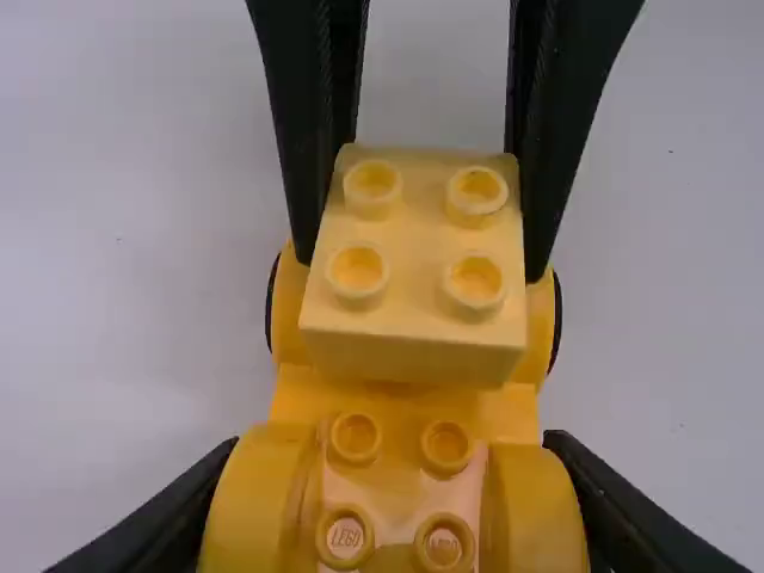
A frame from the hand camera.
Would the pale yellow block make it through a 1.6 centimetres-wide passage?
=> Nope.
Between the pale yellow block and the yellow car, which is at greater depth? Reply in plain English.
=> The yellow car.
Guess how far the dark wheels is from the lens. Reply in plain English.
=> Somewhere near 10.1 centimetres.
